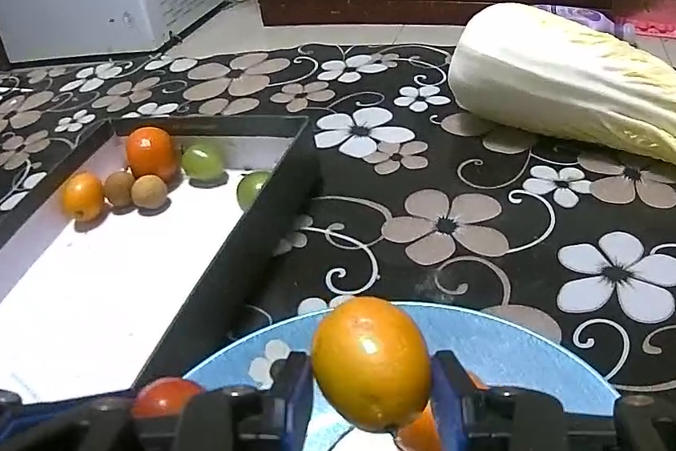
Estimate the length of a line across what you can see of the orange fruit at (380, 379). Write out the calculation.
True size ≈ 3.3 cm
Endpoints: (339, 306), (406, 425)
Apparent size = √((406 − 339)² + (425 − 306)²) = 137 px
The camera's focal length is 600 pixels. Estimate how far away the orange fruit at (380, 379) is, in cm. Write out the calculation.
Distance = focal length × true size / apparent size = 600 × 3.3 / 137 = 14.5 cm
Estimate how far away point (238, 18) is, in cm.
216.3
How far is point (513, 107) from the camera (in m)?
0.393
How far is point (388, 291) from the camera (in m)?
0.314
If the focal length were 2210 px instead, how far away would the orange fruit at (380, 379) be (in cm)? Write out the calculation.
Distance = focal length × true size / apparent size = 2210 × 3.3 / 137 = 53.2 cm
